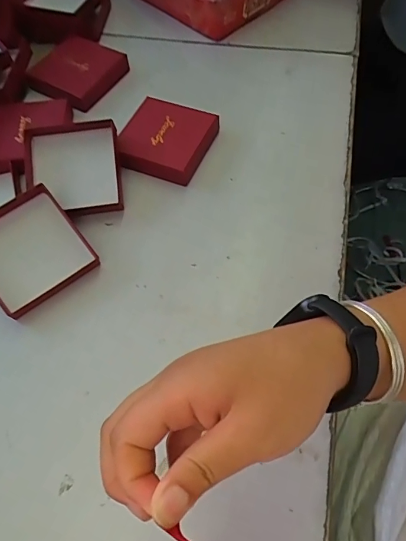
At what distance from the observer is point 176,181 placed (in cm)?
44.2

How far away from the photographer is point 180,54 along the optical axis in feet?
1.769

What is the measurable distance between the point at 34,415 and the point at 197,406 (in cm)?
20.9

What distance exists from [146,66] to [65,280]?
1.014 feet

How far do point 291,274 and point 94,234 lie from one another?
194 millimetres

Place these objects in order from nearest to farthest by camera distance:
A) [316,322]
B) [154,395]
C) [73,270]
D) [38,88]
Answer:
1. [154,395]
2. [316,322]
3. [73,270]
4. [38,88]

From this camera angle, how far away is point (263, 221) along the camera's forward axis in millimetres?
418

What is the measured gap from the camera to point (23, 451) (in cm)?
32.4

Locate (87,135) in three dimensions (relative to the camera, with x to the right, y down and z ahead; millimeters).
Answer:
(-119, -140, 437)

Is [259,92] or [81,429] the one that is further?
[259,92]

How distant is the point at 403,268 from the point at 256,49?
899 mm

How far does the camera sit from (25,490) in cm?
30.9

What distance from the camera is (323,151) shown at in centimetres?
46.2

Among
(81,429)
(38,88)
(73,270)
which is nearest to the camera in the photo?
(81,429)

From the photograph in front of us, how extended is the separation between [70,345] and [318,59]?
1.496 ft

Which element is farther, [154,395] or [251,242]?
[251,242]

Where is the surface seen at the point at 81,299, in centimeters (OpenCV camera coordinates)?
(-11.1, 2.7, 38.5)

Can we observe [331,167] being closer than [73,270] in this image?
No

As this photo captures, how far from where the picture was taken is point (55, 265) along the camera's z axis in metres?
0.392

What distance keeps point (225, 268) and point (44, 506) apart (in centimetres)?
23.6

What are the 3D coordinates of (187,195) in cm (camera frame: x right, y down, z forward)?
(-1.6, -7.7, 43.6)

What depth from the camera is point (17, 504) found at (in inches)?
12.03

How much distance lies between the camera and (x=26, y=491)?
30.9 centimetres
